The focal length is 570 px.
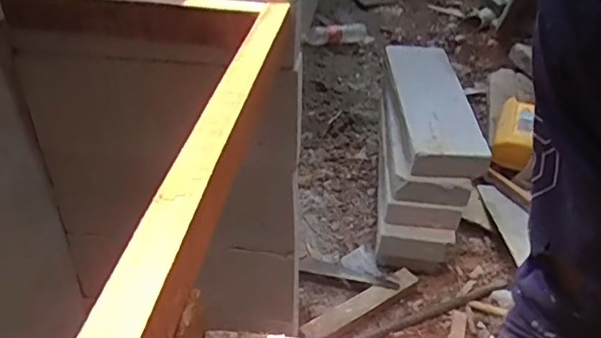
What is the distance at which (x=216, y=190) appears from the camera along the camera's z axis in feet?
1.584

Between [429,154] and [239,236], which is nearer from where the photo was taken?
[239,236]

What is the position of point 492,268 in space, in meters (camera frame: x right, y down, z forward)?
(0.503, 0.260, 1.496)

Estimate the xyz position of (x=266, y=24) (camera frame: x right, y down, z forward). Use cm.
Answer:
(-4.4, -18.7, 74.1)

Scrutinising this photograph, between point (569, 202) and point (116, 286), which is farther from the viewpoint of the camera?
point (116, 286)

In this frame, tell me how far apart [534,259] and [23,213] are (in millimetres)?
929

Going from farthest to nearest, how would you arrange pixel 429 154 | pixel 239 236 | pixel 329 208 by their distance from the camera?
pixel 329 208 > pixel 429 154 > pixel 239 236

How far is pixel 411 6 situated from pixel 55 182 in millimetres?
2072

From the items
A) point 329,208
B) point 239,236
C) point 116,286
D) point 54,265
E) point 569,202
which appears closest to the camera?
point 569,202

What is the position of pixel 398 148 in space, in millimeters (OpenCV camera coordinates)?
(253, -53, 1476)

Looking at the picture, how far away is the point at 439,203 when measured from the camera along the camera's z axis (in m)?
1.418

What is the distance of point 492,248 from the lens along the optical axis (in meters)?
1.551

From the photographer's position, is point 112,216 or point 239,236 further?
point 112,216

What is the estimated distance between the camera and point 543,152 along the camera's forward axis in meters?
0.329

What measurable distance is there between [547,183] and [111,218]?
1.055 meters

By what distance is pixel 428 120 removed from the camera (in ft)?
4.711

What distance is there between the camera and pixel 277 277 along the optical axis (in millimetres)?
1158

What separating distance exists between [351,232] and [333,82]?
2.440ft

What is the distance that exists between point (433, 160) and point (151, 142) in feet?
2.126

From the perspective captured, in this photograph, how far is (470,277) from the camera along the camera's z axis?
149.7 centimetres

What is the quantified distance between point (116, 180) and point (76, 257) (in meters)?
0.186

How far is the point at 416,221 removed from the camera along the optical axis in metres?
1.457

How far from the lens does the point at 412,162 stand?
1.361 meters
